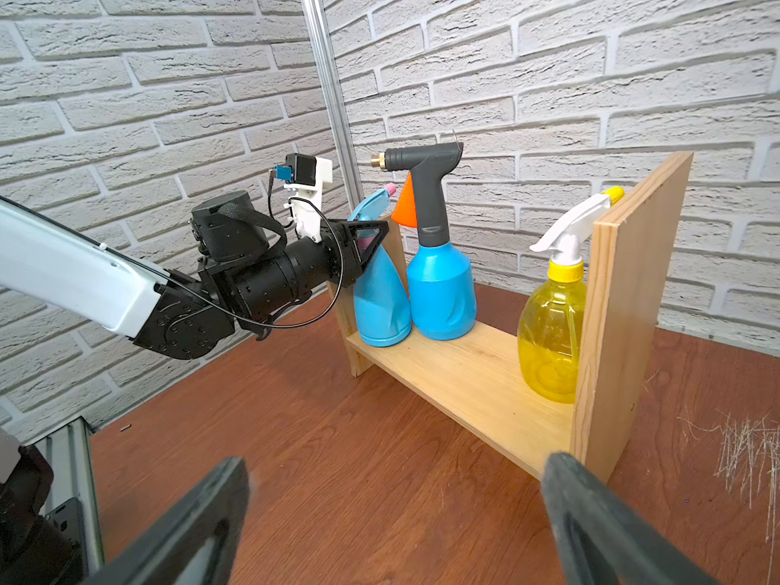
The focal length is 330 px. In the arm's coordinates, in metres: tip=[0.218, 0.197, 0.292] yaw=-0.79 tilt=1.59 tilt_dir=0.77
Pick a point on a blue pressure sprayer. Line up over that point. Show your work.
Blue pressure sprayer: pixel (441, 293)
Spot straight below the gripper: below the image
Offset right in the image ≈ 0.033 m
Offset up in the image ≈ 0.329 m
Image right, in the arm's axes = (cos(yaw), sin(yaw)) = (cos(-0.79), sin(-0.79)) = (0.704, -0.710)
Image up, in the arm's axes = (-sin(yaw), cos(yaw)) = (0.710, 0.704)
Move = offset right × image right + offset up × image up = 0.033 × (0.704, -0.710) + 0.329 × (0.710, 0.704) = (0.257, 0.208) m
New position = tip + move = (0.218, 0.197) + (0.257, 0.208) = (0.475, 0.405) m
Distance to move = √(0.257² + 0.208²) = 0.331 m
Already lined up (within 0.02 m)? 0.331 ≥ 0.02, so no
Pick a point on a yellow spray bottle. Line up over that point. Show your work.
Yellow spray bottle: pixel (551, 344)
Spot straight below the gripper: below the image
Offset right in the image ≈ 0.133 m
Offset up in the image ≈ 0.218 m
Image right, in the arm's axes = (cos(yaw), sin(yaw)) = (cos(-0.79), sin(-0.79)) = (0.704, -0.710)
Image up, in the arm's axes = (-sin(yaw), cos(yaw)) = (0.710, 0.704)
Move = offset right × image right + offset up × image up = 0.133 × (0.704, -0.710) + 0.218 × (0.710, 0.704) = (0.248, 0.059) m
New position = tip + move = (0.218, 0.197) + (0.248, 0.059) = (0.466, 0.256) m
Distance to move = √(0.248² + 0.059²) = 0.255 m
Already lined up (within 0.02 m)? 0.255 ≥ 0.02, so no
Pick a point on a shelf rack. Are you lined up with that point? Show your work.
Shelf rack: pixel (480, 385)
Spot straight below the gripper: below the image
Offset right in the image ≈ 0.060 m
Offset up in the image ≈ 0.250 m
Image right, in the arm's axes = (cos(yaw), sin(yaw)) = (cos(-0.79), sin(-0.79)) = (0.704, -0.710)
Image up, in the arm's axes = (-sin(yaw), cos(yaw)) = (0.710, 0.704)
Move = offset right × image right + offset up × image up = 0.060 × (0.704, -0.710) + 0.250 × (0.710, 0.704) = (0.220, 0.133) m
New position = tip + move = (0.218, 0.197) + (0.220, 0.133) = (0.438, 0.330) m
Distance to move = √(0.220² + 0.133²) = 0.257 m
Lined up (within 0.02 m)? 0.257 ≥ 0.02, so no
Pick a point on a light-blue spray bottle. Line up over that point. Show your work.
Light-blue spray bottle: pixel (380, 303)
Spot straight below the gripper: below the image
Offset right in the image ≈ -0.052 m
Offset up in the image ≈ 0.342 m
Image right, in the arm's axes = (cos(yaw), sin(yaw)) = (cos(-0.79), sin(-0.79)) = (0.704, -0.710)
Image up, in the arm's axes = (-sin(yaw), cos(yaw)) = (0.710, 0.704)
Move = offset right × image right + offset up × image up = -0.052 × (0.704, -0.710) + 0.342 × (0.710, 0.704) = (0.206, 0.278) m
New position = tip + move = (0.218, 0.197) + (0.206, 0.278) = (0.424, 0.475) m
Distance to move = √(0.206² + 0.278²) = 0.346 m
Already lined up (within 0.02 m)? 0.346 ≥ 0.02, so no
